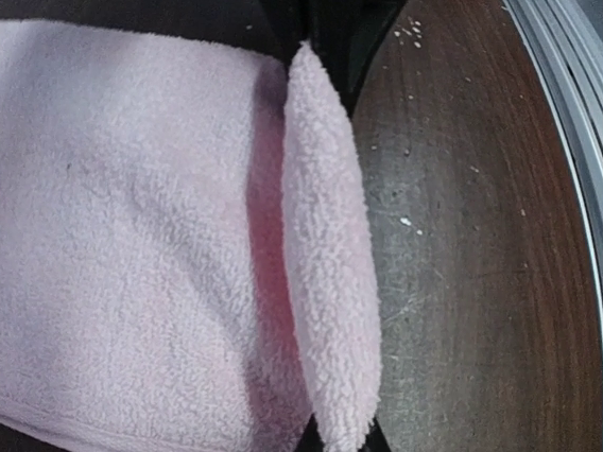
the towel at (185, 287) z-depth (centimeters): 9.8
the towel L-R distance from jaws (centimeters): left 4.6
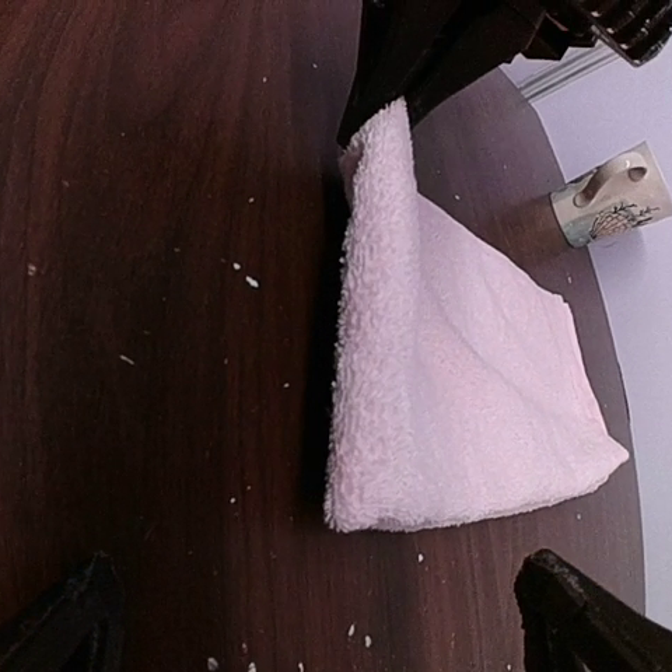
the pink towel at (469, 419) z-depth (centimeters): 18.5
the pink towel L-R distance from jaws (centimeters): right 6.2
